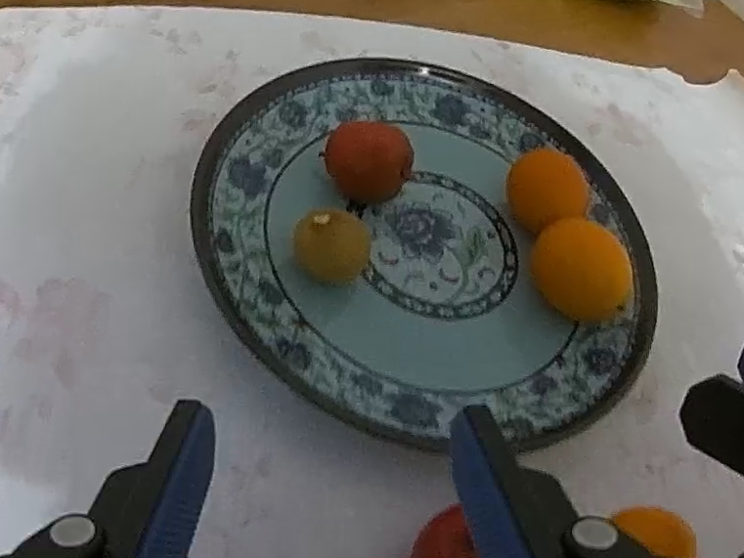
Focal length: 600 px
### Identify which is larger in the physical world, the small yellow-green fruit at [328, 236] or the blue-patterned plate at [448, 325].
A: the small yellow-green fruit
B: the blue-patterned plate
B

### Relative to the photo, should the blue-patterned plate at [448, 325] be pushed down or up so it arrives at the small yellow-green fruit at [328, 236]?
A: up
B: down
A

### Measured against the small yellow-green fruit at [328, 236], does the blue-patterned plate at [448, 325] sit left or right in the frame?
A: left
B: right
B

